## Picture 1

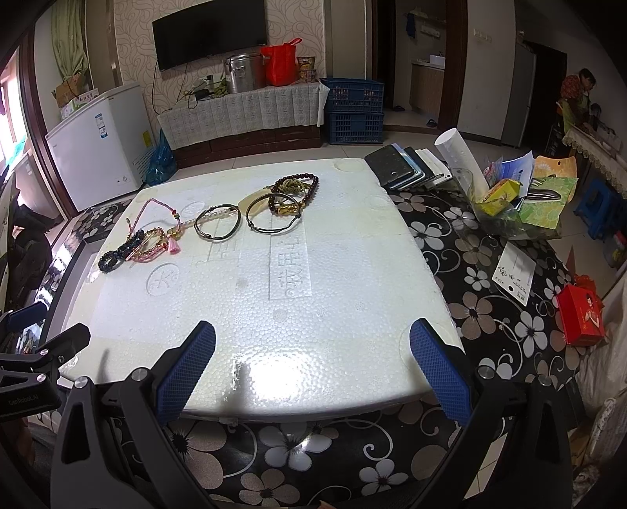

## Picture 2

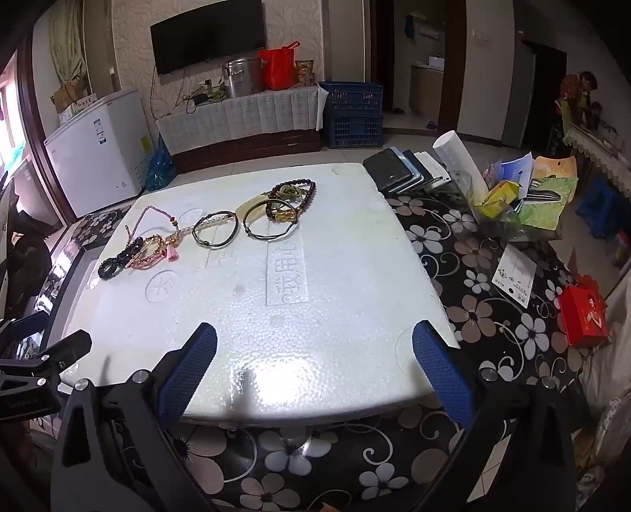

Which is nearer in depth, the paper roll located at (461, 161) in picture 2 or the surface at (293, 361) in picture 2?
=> surface at (293, 361) in picture 2
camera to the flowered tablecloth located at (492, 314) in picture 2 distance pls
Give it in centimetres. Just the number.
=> 23.8
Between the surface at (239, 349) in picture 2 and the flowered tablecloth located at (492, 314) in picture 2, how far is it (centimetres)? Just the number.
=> 29.0
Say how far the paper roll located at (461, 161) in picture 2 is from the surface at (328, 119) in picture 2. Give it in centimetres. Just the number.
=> 146.3
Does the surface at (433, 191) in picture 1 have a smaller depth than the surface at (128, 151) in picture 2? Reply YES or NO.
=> YES
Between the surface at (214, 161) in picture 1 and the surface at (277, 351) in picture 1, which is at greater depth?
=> surface at (214, 161) in picture 1
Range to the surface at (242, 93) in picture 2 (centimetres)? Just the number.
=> 131.0
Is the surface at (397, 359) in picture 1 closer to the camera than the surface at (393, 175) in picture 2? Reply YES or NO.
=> YES
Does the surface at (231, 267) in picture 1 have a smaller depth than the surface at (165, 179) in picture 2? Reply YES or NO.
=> YES
